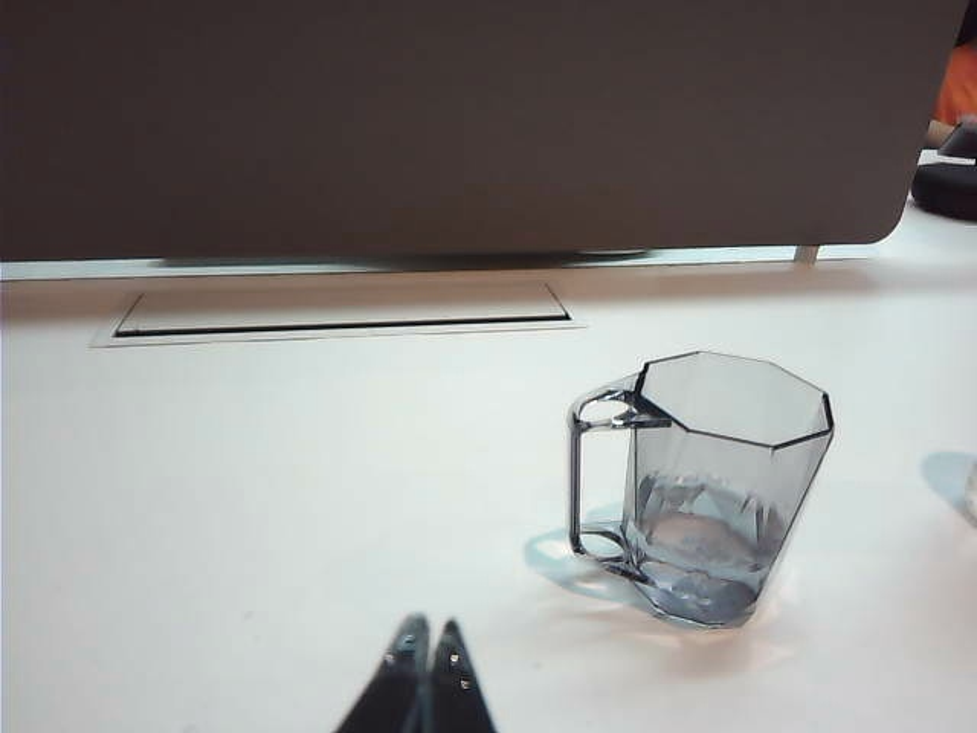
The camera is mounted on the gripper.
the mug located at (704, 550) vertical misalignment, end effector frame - 12.6 centimeters down
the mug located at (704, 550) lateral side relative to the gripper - right
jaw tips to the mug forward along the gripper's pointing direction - 15.1 centimeters
